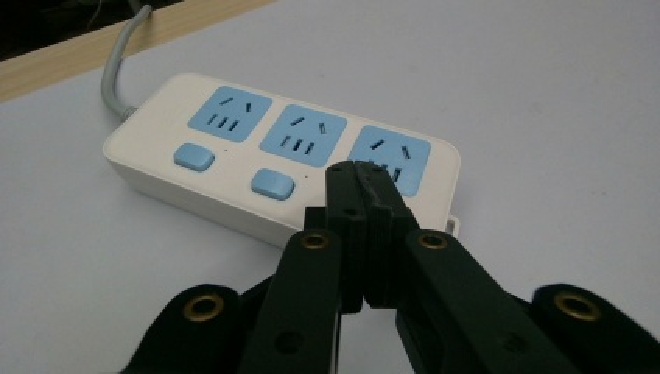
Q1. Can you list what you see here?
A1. I can see a white power strip with blue sockets and buttons, its grey cable, a pale tabletop with a wood-coloured strip behind it, and a black gripper.

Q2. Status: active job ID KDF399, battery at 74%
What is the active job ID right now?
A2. KDF399

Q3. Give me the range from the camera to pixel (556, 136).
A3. 198 mm

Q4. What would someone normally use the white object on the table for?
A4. Powering several electrical devices

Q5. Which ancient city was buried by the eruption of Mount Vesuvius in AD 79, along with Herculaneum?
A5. Pompeii

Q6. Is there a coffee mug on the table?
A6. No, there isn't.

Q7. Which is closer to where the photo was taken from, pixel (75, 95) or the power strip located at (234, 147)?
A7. the power strip located at (234, 147)

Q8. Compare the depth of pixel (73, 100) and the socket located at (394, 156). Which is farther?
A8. pixel (73, 100)

